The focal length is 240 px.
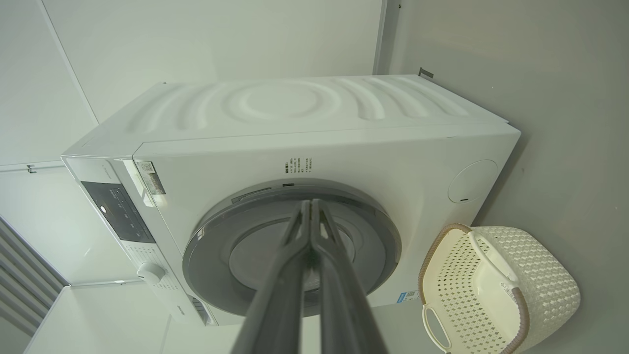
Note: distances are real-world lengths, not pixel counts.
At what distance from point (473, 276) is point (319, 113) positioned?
548 mm

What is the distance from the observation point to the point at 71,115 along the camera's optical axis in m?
0.89

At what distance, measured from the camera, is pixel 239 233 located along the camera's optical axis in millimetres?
447

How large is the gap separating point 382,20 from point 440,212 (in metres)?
0.73

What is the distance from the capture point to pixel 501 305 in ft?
1.75

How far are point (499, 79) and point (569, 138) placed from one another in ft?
0.64

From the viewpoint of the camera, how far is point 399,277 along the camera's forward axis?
67.2cm

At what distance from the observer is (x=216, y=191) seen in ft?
1.37

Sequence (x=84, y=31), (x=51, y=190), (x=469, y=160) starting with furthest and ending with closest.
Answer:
(x=51, y=190) > (x=84, y=31) > (x=469, y=160)

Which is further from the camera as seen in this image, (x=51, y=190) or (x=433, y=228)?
(x=51, y=190)

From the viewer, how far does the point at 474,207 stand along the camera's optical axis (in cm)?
54.2

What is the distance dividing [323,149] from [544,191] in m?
0.41

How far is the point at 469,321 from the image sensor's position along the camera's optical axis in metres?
0.56

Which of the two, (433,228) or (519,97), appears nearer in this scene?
(519,97)

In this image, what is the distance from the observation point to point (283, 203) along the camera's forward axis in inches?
16.14

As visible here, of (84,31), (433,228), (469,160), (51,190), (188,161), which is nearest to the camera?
(188,161)

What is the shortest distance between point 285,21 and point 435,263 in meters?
0.88

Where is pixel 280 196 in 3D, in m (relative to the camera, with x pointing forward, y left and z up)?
(0.401, 0.053, -0.035)

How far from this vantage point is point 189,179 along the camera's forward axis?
1.304 ft

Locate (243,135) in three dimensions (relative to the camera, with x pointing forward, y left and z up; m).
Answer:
(0.406, 0.116, 0.067)

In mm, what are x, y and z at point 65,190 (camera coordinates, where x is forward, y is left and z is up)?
(1009, 1060, -64)

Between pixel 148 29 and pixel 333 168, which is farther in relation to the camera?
pixel 148 29

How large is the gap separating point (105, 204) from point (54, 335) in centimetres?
140.3
